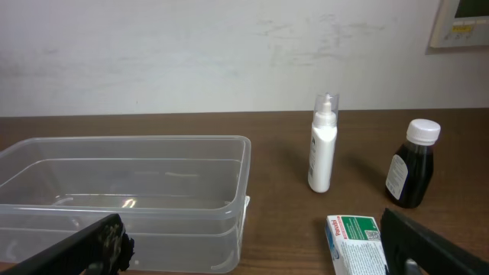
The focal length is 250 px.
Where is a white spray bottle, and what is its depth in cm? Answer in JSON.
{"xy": [323, 143], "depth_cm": 31.0}
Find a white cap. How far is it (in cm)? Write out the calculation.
Position in the image: (423, 132)
Opposite edges: (419, 145), (426, 119)
Span in the image = √((426 - 419)² + (145 - 119)²) = 27 px
Real span ≈ 3.1 cm
Depth = focal length × real span / span in the image = 250 × 3.1 / 27 = 28.7 cm
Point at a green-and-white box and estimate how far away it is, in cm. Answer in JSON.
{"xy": [357, 243], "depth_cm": 24.3}
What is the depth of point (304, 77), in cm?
59.2
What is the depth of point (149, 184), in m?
0.356
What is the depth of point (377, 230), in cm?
8.9
